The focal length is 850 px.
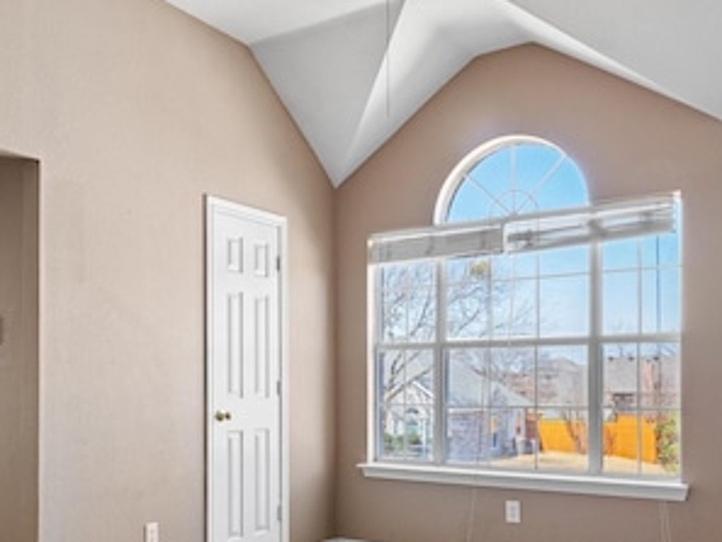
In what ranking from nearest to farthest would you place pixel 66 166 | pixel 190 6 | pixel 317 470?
pixel 66 166, pixel 190 6, pixel 317 470

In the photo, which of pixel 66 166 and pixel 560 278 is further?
pixel 560 278

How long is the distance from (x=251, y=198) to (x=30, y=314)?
165cm

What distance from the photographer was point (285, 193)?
5.10 meters

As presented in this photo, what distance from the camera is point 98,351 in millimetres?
3735

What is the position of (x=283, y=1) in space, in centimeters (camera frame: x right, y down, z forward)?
(-41, -133, 444)

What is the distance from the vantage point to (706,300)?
4455mm

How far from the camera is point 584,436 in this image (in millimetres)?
4756

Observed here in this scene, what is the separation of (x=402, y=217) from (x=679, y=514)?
2230 millimetres

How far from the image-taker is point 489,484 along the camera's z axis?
15.9 ft

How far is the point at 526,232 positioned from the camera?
4.96 metres

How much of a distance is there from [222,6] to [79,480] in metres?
2.46

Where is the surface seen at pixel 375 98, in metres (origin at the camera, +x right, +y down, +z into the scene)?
(0.06, -0.95, 4.98)

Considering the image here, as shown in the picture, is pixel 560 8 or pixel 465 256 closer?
pixel 560 8

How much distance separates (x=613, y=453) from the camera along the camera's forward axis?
4.67 m

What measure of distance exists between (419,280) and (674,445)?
5.59ft

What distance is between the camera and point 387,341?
5.40 m

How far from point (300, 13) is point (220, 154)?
826 millimetres

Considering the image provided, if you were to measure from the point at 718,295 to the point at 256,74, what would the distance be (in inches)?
106

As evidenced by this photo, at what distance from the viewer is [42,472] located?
3.39 metres

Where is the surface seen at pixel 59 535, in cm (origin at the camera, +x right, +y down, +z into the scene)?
(-129, 113, 343)

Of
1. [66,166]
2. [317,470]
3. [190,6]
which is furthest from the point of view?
[317,470]
